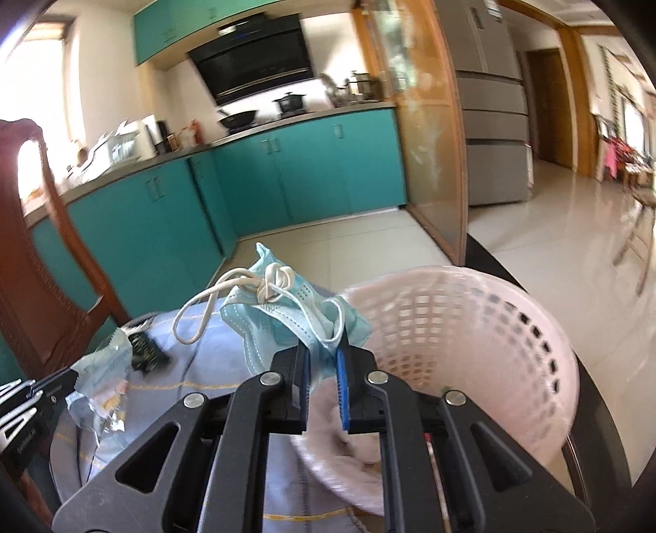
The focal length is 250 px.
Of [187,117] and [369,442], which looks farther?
[187,117]

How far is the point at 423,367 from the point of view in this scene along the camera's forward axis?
352 mm

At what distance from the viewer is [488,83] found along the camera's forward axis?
1100 mm

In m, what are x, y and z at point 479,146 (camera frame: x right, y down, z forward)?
(1.065, -0.827, 1.355)

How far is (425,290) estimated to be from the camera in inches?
11.98

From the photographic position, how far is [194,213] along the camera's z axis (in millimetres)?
1268

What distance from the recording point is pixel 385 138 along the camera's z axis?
1525mm

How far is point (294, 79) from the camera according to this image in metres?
1.655

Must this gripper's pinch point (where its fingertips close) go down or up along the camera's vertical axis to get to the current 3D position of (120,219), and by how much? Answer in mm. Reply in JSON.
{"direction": "up", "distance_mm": 211}

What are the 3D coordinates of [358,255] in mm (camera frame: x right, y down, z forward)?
(187, -57, 1368)

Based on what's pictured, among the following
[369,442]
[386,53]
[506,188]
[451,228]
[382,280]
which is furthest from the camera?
[506,188]

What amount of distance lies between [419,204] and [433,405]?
5.264 ft

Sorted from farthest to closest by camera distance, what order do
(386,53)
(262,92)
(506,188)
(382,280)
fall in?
(262,92), (506,188), (386,53), (382,280)

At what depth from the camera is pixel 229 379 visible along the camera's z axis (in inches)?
10.93

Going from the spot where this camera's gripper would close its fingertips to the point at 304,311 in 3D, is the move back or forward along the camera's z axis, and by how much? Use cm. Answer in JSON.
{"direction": "back", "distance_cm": 2.5}

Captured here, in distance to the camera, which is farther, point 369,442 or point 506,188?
point 506,188

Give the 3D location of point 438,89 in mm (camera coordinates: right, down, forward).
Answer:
(478, -741, 786)

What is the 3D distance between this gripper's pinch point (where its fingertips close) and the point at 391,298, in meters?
0.189

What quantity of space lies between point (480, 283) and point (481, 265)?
95.7 cm

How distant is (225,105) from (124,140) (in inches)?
52.03

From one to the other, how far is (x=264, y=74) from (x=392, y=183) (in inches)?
54.53

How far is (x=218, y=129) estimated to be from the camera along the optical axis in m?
1.893

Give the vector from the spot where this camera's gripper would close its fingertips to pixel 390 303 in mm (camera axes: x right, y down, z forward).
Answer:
(79, 9, 172)

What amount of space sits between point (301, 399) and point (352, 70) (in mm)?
2356

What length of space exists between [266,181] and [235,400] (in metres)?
1.767

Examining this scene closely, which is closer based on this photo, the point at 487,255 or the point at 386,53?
the point at 487,255

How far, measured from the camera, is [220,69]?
56.27 inches
